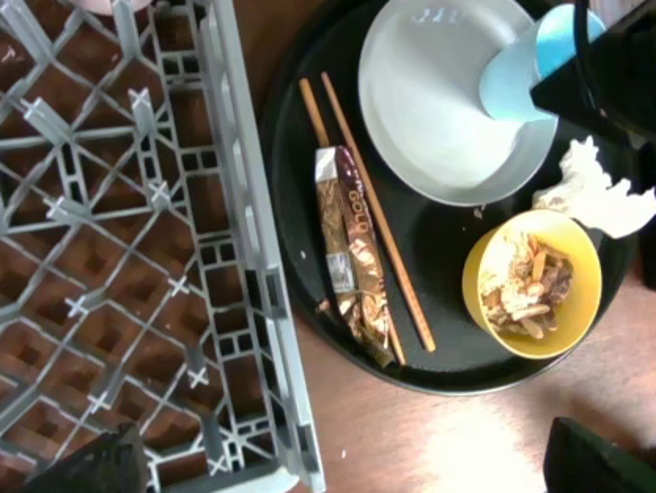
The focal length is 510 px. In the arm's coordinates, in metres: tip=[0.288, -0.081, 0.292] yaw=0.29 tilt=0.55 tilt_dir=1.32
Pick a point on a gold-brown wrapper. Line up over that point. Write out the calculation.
Gold-brown wrapper: at (353, 263)
Where the gripper would land: (225, 314)
Error right in the image ≈ 0.092 m
Error up in the image ≈ 0.038 m
Image right, in the arm's axes = (cos(yaw), sin(yaw)) = (cos(0.29), sin(0.29)) = (0.958, 0.286)
Image up, in the arm's axes = (-sin(yaw), cos(yaw)) = (-0.286, 0.958)
Move = error right * image right + error up * image up = 0.092 * (0.958, 0.286) + 0.038 * (-0.286, 0.958) = (0.077, 0.063) m
Target = tip + move = (0.288, -0.081) + (0.077, 0.063) = (0.365, -0.018) m
Length of the move = sqrt(0.077^2 + 0.063^2) = 0.099 m
Lined up to begin with (within 0.02 m)? 0.099 >= 0.02, so no
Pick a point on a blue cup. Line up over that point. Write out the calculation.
Blue cup: at (541, 51)
Where the gripper would land: (225, 314)
Error right in the image ≈ 0.204 m
Error up in the image ≈ 0.187 m
Image right, in the arm's axes = (cos(yaw), sin(yaw)) = (cos(0.29), sin(0.29)) = (0.958, 0.286)
Image up, in the arm's axes = (-sin(yaw), cos(yaw)) = (-0.286, 0.958)
Move = error right * image right + error up * image up = 0.204 * (0.958, 0.286) + 0.187 * (-0.286, 0.958) = (0.142, 0.237) m
Target = tip + move = (0.288, -0.081) + (0.142, 0.237) = (0.430, 0.156) m
Length of the move = sqrt(0.142^2 + 0.237^2) = 0.276 m
Lined up to begin with (within 0.02 m)? 0.276 >= 0.02, so no
